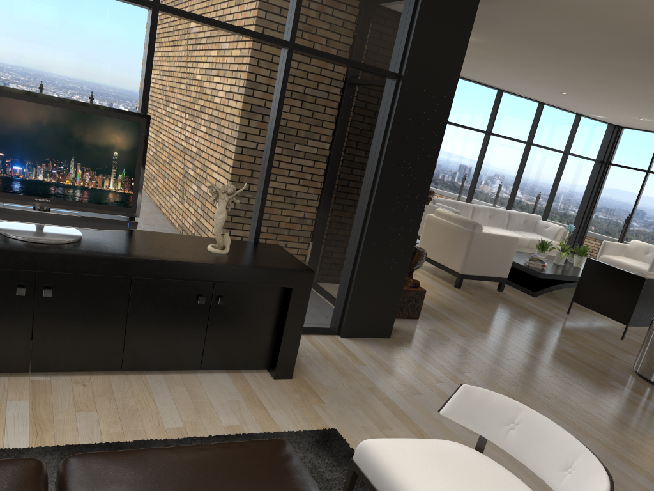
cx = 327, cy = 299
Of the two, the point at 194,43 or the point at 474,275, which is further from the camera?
the point at 474,275

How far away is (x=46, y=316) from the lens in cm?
295

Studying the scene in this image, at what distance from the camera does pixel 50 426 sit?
266cm

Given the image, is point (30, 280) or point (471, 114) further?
point (471, 114)

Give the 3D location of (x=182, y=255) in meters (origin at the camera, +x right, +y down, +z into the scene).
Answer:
(-0.82, -0.25, 3.18)

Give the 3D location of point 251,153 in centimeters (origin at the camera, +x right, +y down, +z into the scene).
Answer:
(-51, -99, 383)

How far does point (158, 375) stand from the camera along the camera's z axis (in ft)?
11.0

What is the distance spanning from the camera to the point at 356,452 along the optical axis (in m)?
2.34

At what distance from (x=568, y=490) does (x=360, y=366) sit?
216cm

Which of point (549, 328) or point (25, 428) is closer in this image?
point (25, 428)

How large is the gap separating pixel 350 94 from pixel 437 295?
10.4 ft

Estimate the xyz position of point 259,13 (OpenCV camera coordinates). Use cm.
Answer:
(-42, -179, 354)

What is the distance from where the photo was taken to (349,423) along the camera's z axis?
3.29m

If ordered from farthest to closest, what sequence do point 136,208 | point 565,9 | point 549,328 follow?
point 549,328
point 565,9
point 136,208

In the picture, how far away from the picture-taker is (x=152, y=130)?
351cm

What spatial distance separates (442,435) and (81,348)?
84.3 inches

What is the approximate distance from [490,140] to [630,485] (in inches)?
294

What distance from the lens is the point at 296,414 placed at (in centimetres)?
326

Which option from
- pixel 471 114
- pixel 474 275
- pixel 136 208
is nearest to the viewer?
pixel 136 208

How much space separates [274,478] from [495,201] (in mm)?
9236

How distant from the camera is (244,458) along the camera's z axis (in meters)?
1.93

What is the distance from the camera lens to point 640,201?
35.1 ft

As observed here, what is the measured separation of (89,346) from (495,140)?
837cm
